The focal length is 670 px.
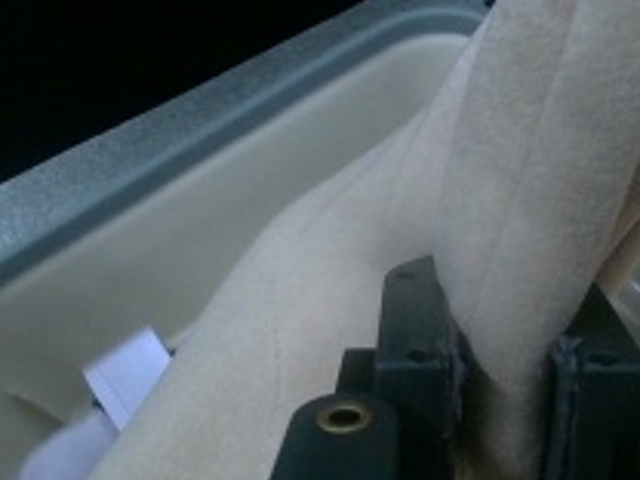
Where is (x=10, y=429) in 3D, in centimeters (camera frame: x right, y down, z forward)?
(-12.2, 7.6, 28.3)

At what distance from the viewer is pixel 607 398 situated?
0.231 ft

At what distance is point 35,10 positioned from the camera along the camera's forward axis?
832 mm

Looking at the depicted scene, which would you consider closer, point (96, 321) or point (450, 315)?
point (450, 315)

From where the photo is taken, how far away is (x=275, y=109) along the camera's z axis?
0.30 meters

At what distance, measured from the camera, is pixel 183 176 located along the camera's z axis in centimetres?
28.9

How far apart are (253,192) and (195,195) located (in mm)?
26

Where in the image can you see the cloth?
[552, 195]

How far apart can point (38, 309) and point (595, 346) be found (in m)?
0.25

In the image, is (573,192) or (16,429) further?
(16,429)

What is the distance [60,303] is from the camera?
0.29 meters

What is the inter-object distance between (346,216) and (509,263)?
0.05m

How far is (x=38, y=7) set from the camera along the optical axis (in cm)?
83.1

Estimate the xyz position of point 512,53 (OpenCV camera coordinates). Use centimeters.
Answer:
(2.3, -2.2, 7.8)

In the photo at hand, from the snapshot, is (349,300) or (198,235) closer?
(349,300)

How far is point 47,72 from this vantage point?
0.89m

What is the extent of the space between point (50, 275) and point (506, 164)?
237 millimetres

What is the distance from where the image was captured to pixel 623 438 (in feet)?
0.23
